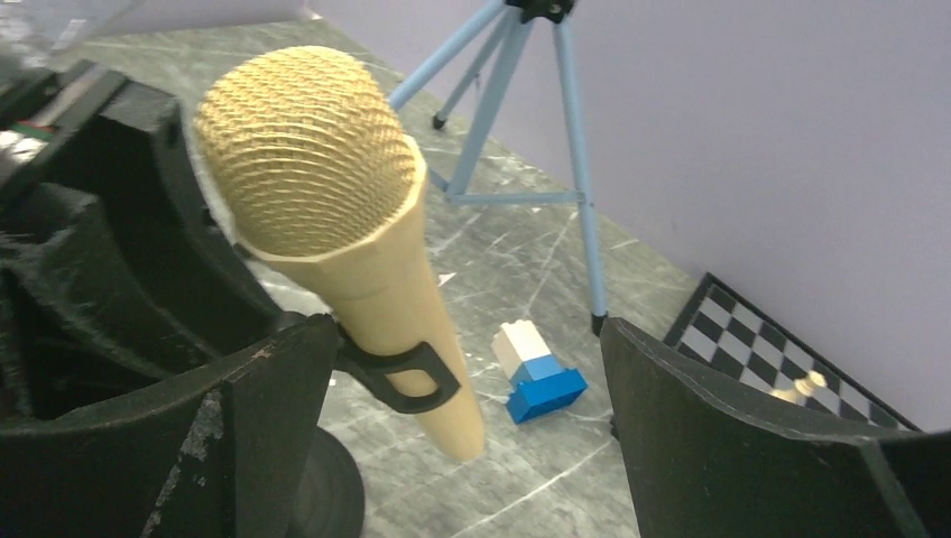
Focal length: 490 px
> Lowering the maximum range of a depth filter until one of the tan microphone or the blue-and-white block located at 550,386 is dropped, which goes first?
the blue-and-white block
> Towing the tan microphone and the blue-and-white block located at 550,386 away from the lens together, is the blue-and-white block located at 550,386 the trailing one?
no
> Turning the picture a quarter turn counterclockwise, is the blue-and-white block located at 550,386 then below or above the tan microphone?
above
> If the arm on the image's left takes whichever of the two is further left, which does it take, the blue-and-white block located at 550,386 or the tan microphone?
the tan microphone
